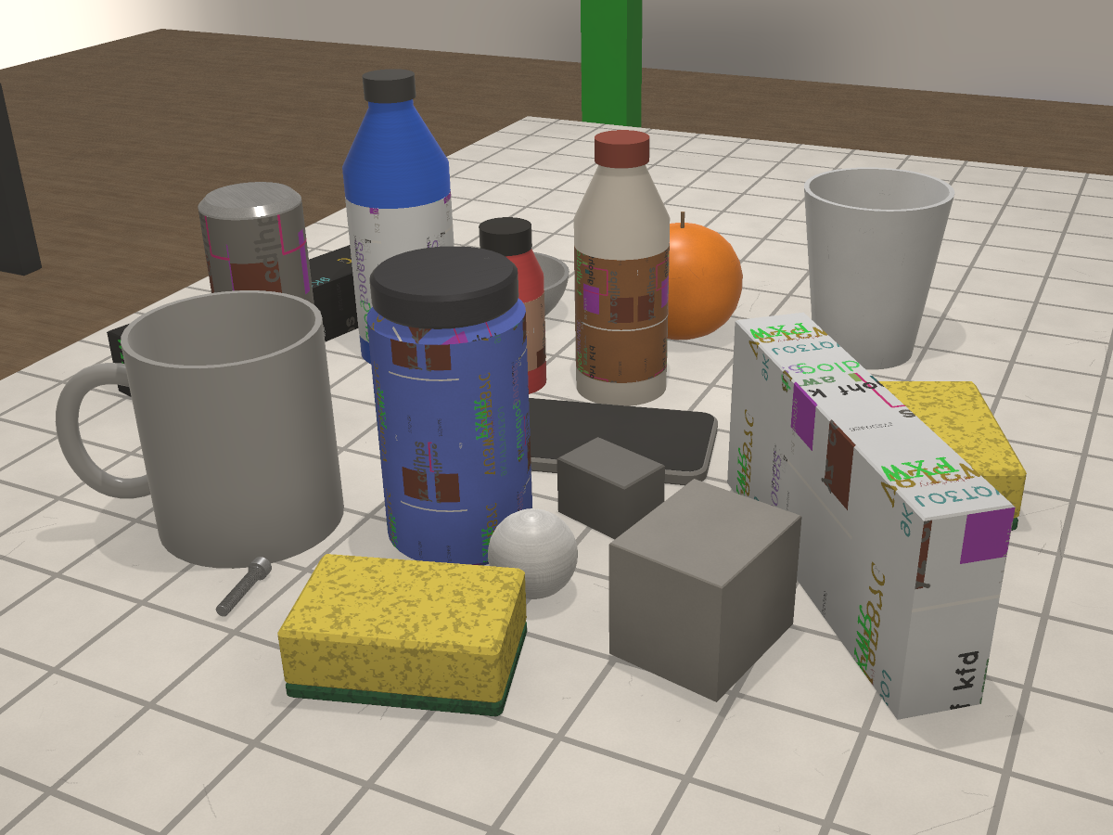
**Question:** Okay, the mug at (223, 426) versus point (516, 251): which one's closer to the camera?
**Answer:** The mug at (223, 426), it seems.

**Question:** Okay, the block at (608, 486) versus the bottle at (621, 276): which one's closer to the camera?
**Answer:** The block, it seems.

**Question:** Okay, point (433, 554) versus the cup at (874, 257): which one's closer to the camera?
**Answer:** Point (433, 554), it seems.

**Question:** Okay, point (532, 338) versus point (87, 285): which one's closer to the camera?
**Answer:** Point (532, 338), it seems.

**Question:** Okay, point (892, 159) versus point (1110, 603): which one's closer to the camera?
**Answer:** Point (1110, 603), it seems.

